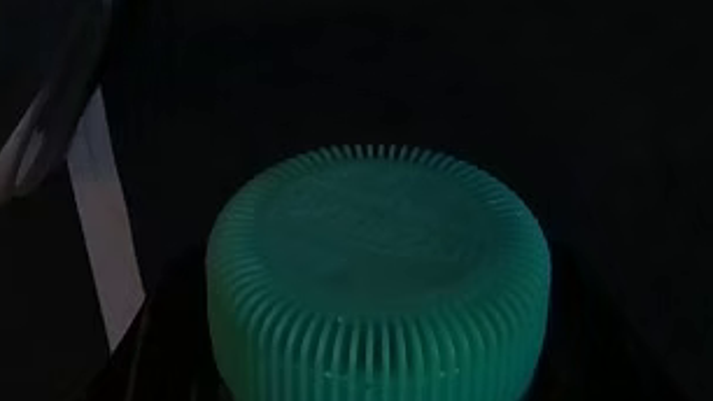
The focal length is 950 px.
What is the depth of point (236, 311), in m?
0.07
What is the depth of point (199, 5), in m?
0.57
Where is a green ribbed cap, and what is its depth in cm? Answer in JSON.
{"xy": [378, 276], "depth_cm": 7.0}
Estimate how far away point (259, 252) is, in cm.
7.1
